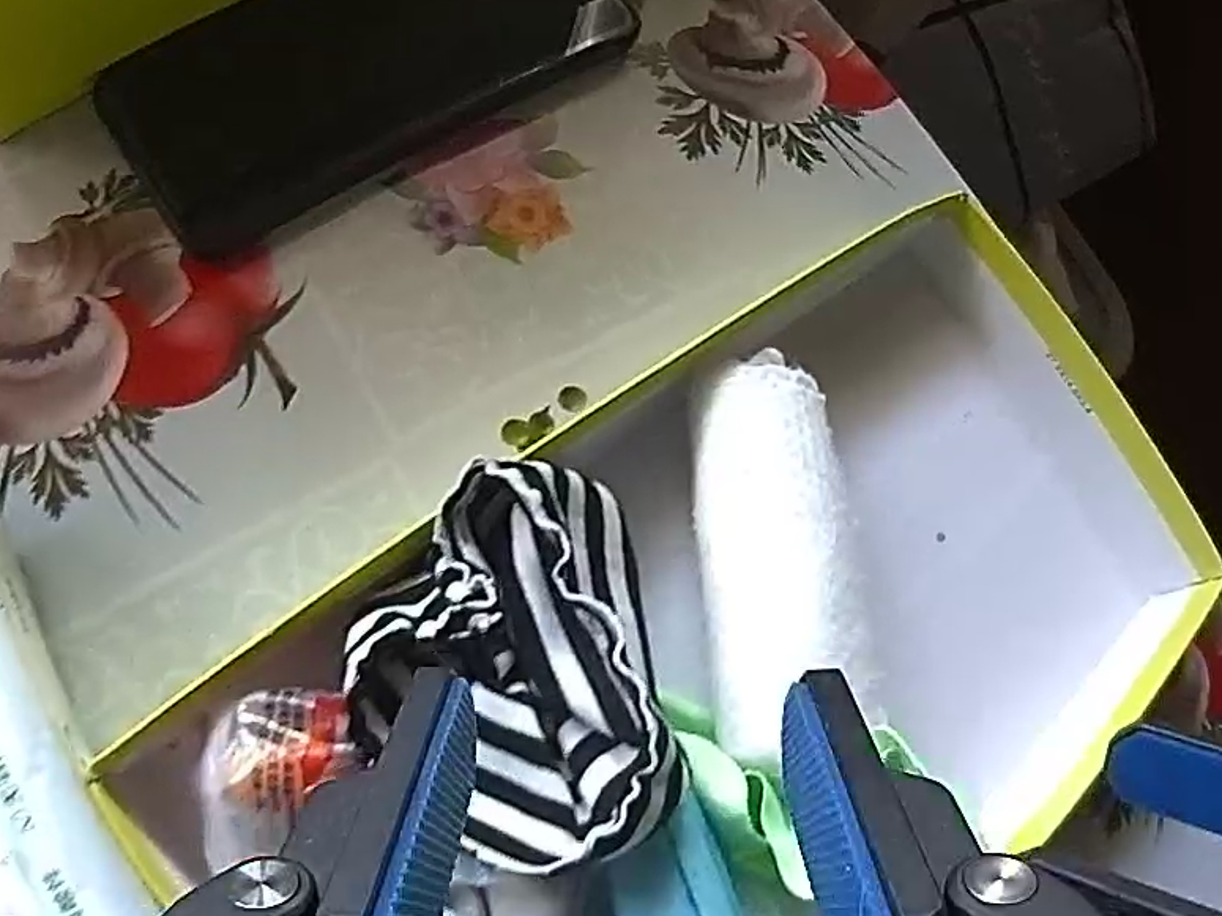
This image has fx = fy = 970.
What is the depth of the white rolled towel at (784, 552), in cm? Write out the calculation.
True size ≈ 4.0 cm
Opposite edges: (699, 564), (857, 542)
Apparent size = √((857 − 699)² + (564 − 542)²) = 160 px
Distance from the camera = focal length × true size / apparent size = 970 × 4.0 / 160 = 24.2 cm
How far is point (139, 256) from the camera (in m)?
0.236
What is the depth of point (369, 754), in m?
0.178
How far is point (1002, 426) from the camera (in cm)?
29.0
